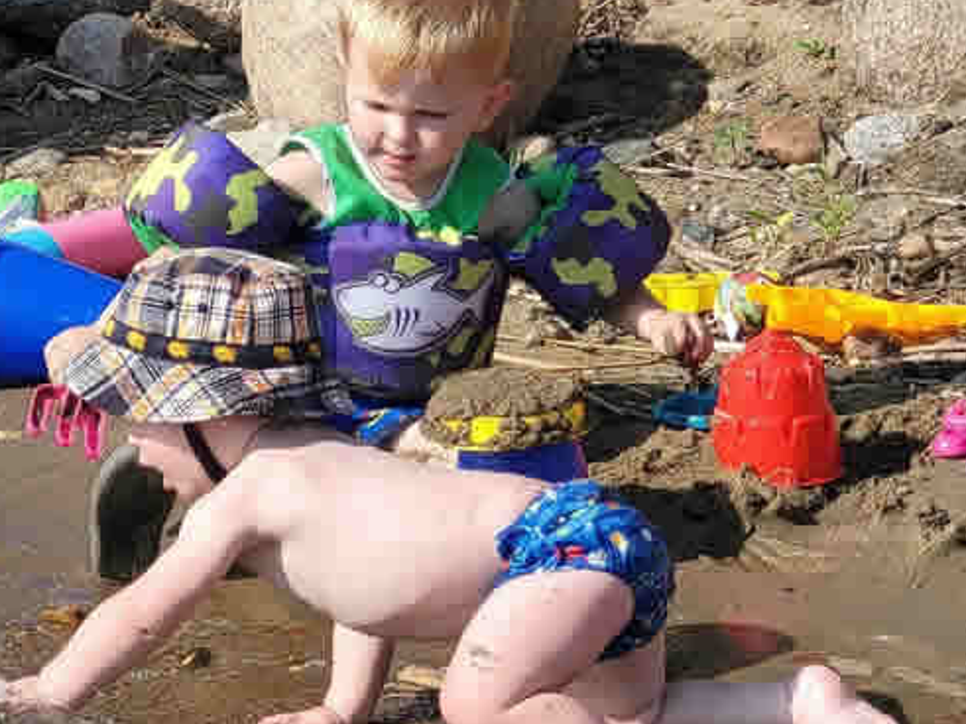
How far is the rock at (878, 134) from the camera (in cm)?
566.4
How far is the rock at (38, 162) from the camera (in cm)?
646.5
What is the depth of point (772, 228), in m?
5.24
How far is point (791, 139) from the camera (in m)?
5.75
